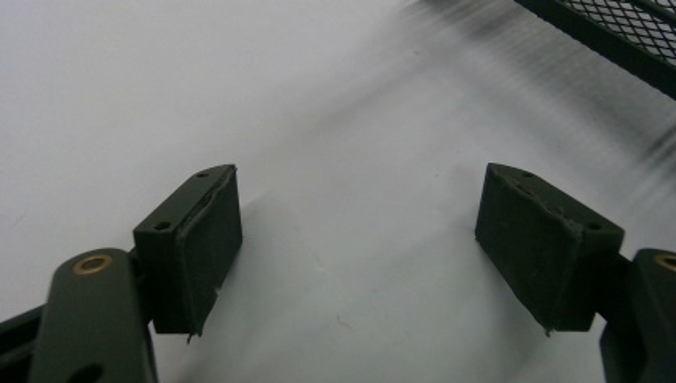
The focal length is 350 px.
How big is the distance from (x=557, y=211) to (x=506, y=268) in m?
0.025

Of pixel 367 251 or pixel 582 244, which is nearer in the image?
pixel 582 244

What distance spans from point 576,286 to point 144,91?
187mm

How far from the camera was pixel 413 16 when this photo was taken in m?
0.194

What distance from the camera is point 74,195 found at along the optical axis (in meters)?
0.143

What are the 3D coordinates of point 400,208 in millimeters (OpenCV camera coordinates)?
(27, 7, 142)

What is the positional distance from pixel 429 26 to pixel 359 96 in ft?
0.213

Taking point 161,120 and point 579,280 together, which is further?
point 161,120

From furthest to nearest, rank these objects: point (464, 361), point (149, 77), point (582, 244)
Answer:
point (149, 77) > point (464, 361) > point (582, 244)

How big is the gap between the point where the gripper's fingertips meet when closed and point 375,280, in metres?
0.032

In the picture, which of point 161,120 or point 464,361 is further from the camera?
point 161,120

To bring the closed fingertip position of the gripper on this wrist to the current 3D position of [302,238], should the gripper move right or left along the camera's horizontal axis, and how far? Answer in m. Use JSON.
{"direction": "left", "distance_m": 0.024}

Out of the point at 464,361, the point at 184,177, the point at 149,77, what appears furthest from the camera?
the point at 149,77

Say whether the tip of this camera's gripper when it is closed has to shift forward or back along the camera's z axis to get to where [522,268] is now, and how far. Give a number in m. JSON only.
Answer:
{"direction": "back", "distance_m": 0.021}

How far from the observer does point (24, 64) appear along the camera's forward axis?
17.5 centimetres

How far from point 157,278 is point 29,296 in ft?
0.297

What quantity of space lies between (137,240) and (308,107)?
109 mm

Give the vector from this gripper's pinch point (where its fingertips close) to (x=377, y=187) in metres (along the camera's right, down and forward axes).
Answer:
(0.007, -0.008, 0.034)

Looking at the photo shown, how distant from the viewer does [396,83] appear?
172 millimetres

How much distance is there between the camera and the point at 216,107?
0.164m

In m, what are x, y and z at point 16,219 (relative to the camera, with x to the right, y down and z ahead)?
(-0.128, 0.011, 0.138)

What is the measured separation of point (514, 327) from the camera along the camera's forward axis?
0.403ft

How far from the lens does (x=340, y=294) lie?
12.7 centimetres

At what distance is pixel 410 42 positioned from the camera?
18.5cm

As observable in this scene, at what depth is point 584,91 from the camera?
0.172m

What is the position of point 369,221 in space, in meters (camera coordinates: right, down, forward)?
(0.013, 0.012, 0.140)

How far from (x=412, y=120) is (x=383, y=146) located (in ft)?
0.067
